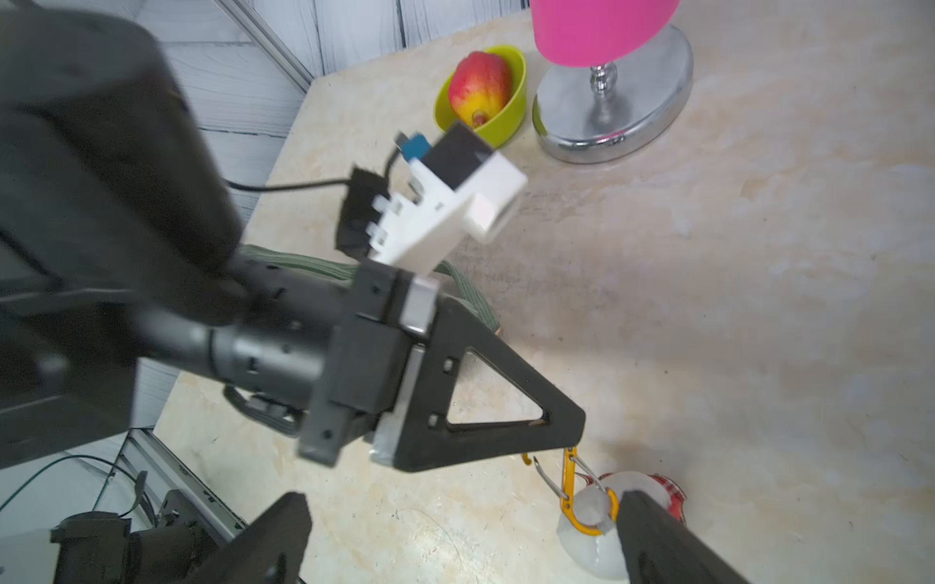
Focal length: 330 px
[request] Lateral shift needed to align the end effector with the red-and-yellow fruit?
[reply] 1.6cm right
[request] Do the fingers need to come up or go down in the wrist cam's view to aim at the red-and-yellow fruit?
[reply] up
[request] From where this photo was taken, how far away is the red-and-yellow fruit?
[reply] 33.2cm
